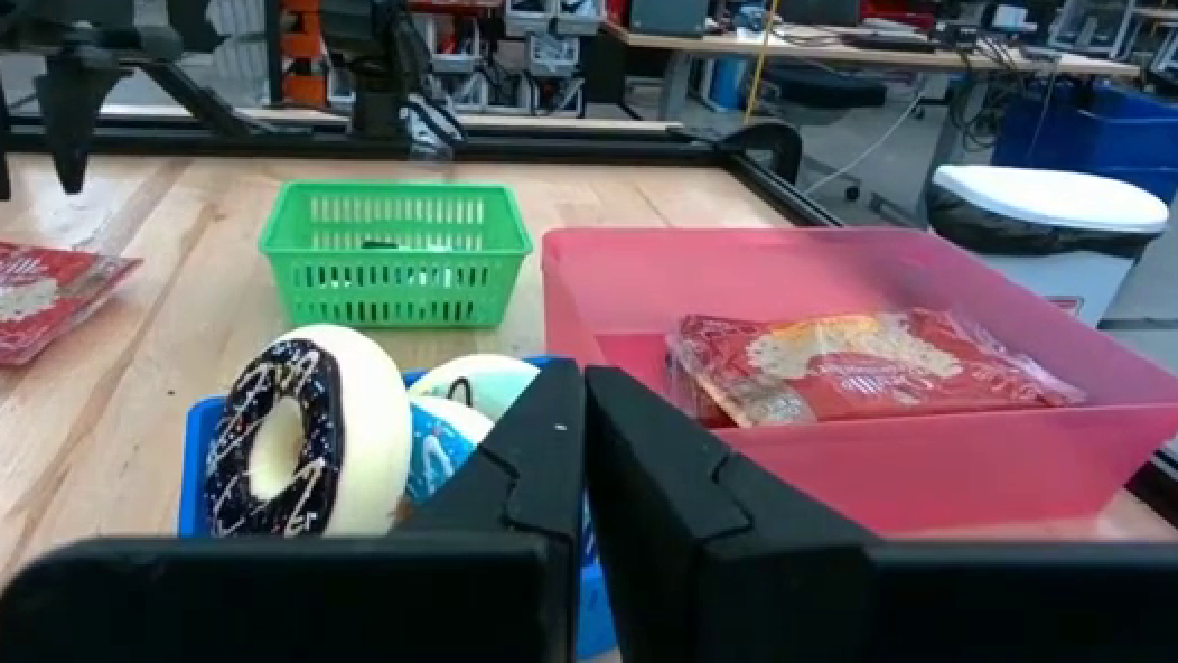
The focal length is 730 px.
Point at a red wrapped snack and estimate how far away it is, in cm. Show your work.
Pixel: (863, 370)
Edges: (673, 372), (1035, 360)
Size in the image = sqrt((1035 - 673)^2 + (372 - 360)^2) = 362 px
Actual size: about 18.1 cm
Depth = focal length * actual size / size in the image = 730 * 18.1 / 362 = 36.5 cm
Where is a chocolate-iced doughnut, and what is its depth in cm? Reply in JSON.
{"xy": [285, 444], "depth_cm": 23.0}
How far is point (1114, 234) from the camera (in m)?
1.595
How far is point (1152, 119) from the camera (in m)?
2.706
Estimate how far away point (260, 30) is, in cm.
291.3
